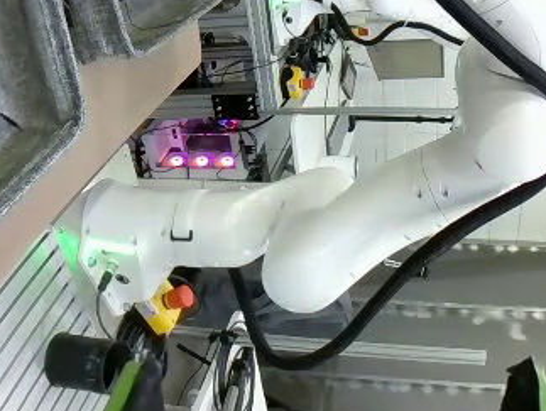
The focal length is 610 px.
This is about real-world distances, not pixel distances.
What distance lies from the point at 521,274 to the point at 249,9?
3228 mm

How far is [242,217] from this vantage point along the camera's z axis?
840mm

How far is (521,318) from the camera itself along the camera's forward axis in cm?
386.3

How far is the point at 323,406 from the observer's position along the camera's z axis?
356.7cm

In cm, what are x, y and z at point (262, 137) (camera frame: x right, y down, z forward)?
(-4.0, -26.6, 241.3)

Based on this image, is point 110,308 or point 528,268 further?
point 528,268

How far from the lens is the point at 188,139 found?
267.2 cm

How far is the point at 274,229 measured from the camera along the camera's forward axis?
815 millimetres

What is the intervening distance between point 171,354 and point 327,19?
1.530 metres

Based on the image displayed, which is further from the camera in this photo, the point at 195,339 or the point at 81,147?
the point at 195,339

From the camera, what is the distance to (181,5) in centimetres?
75.6

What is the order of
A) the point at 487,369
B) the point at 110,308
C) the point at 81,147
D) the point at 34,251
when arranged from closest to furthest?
1. the point at 81,147
2. the point at 34,251
3. the point at 110,308
4. the point at 487,369

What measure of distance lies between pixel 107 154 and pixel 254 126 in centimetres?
153.5

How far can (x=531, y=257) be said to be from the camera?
4.276 meters

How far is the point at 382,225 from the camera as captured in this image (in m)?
0.720

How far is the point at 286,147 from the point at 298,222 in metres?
1.571

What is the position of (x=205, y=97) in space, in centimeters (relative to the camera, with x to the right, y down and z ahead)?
(-22.3, -35.6, 199.6)

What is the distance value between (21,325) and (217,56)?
1377 mm

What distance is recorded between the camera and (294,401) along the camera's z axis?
361.6cm

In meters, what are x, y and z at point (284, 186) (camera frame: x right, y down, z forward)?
(0.017, -0.026, 0.860)

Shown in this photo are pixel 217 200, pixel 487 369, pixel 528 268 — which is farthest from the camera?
pixel 528 268

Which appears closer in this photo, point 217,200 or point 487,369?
point 217,200

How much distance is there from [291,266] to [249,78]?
1.310 metres
